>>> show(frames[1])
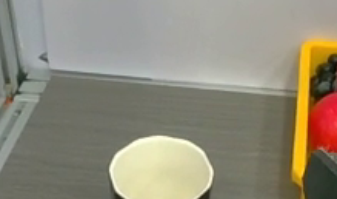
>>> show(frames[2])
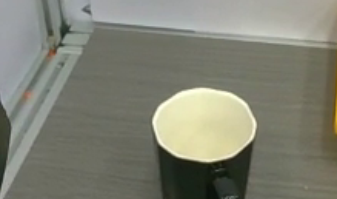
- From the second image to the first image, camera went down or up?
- up
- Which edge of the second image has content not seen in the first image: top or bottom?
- bottom
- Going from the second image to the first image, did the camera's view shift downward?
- no
